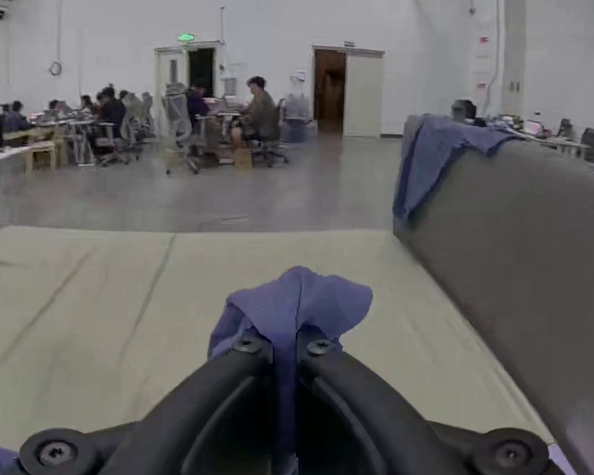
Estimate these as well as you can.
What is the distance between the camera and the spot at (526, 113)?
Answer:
Around 18.9 ft.
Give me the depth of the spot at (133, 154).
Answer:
Around 15.1 ft.
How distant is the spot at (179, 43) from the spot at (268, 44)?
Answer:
Around 6.6 ft.
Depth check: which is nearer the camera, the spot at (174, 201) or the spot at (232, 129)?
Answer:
The spot at (174, 201).
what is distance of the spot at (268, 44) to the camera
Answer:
Around 19.4 ft.
